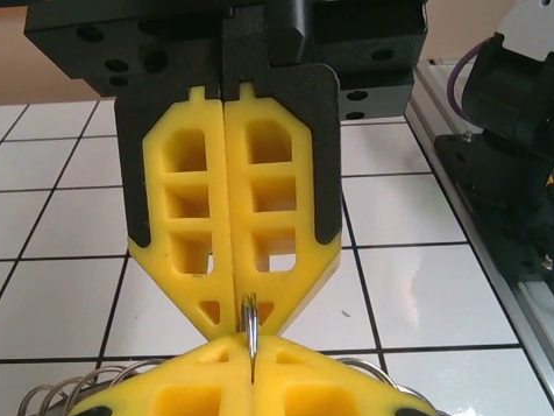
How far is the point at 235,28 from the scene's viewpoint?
0.10 meters

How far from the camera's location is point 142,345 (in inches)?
13.21

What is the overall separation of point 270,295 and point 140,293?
0.957 ft

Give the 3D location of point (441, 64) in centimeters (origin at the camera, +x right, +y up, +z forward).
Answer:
(23.9, 20.8, 67.5)

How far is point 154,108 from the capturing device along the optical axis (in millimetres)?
105

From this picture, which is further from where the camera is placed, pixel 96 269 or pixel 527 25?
pixel 96 269

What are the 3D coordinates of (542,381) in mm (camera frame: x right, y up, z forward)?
(174, -114, 317)

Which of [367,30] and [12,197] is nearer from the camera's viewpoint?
[367,30]

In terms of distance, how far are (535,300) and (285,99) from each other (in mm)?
342

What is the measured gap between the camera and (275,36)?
10.1cm

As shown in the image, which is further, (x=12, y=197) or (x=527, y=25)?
(x=12, y=197)

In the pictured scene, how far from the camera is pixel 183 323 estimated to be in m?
0.35

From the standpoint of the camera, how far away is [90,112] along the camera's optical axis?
0.59 meters

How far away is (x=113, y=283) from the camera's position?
37.8 centimetres

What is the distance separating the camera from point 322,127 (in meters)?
0.10

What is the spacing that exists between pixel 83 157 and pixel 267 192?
46.6 cm

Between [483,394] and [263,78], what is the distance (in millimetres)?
290
